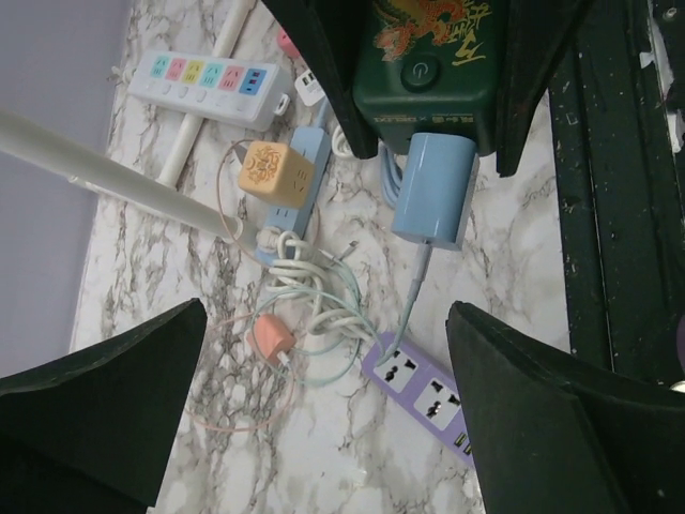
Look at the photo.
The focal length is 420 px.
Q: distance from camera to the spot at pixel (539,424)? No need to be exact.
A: 8 cm.
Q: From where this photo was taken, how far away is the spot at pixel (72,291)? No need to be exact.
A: 69 cm.
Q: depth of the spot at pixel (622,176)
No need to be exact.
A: 37 cm.
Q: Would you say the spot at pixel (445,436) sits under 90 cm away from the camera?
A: Yes.
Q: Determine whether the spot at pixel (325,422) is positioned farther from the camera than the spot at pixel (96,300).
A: No.
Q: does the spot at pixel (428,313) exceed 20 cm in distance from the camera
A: Yes.
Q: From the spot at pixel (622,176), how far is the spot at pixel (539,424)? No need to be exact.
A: 37 cm.
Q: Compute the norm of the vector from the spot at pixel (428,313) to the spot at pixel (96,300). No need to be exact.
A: 54 cm.
